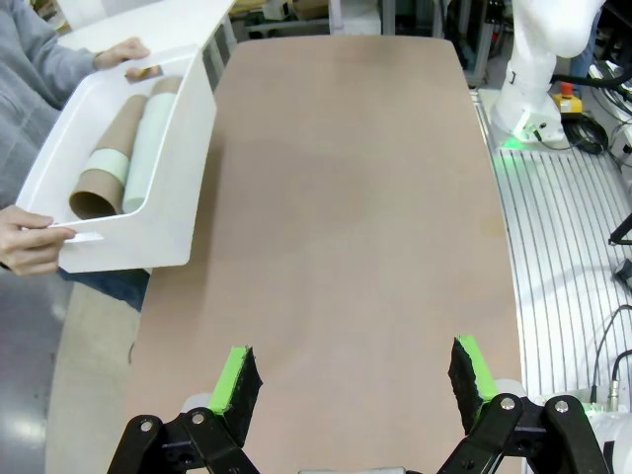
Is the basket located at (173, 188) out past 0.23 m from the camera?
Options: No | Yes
Yes
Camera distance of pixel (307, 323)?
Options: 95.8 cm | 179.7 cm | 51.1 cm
51.1 cm
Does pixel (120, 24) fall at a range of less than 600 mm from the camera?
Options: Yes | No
No
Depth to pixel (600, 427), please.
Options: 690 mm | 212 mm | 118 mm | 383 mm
383 mm
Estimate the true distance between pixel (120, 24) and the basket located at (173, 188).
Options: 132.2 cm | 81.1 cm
132.2 cm
